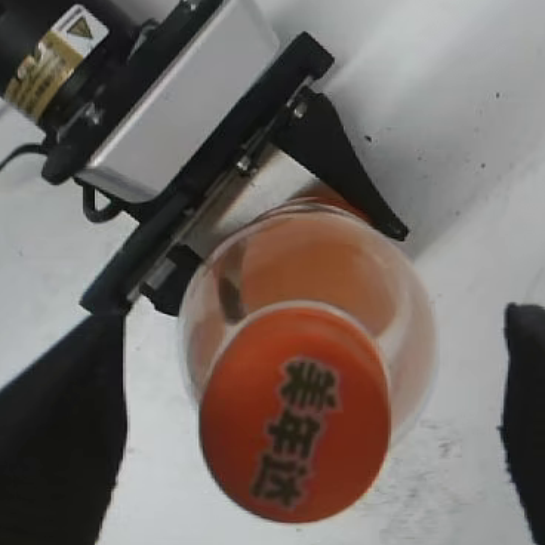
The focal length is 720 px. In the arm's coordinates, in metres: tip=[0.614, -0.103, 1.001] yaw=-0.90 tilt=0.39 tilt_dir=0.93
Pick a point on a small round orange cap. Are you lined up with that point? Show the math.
Small round orange cap: pixel (293, 433)
Spot straight below the gripper: (316, 369)
Gap right in the picture ≈ -0.002 m
Gap up in the picture ≈ -0.005 m
Picture right, in the arm's axes = (cos(yaw), sin(yaw)) = (cos(-0.90), sin(-0.90)) = (0.622, -0.783)
Picture up, in the arm's axes = (-sin(yaw), cos(yaw)) = (0.783, 0.622)
Move = gap right × picture right + gap up × picture up = -0.002 × (0.622, -0.783) + (-0.005) × (0.783, 0.622) = (-0.005, -0.002) m
Goal = tip + move = (0.614, -0.103) + (-0.005, -0.002) = (0.609, -0.105) m
Distance to move = √((-0.005)² + (-0.002)²) = 0.005 m
Lined up (within 0.02 m)? 0.005 < 0.02, so yes
